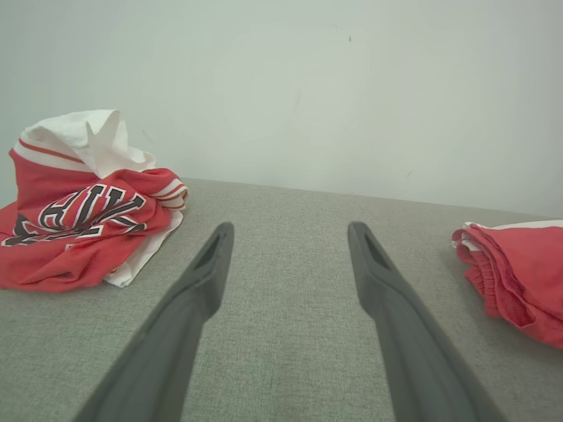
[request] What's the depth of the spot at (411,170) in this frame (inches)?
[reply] 24.8
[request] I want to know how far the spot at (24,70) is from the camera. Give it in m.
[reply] 0.576
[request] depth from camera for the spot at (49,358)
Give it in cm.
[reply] 19.2
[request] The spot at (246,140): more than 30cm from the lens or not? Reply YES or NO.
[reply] YES.
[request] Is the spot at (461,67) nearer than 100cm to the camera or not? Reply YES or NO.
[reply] YES.
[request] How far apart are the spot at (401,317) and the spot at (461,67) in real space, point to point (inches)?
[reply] 25.4
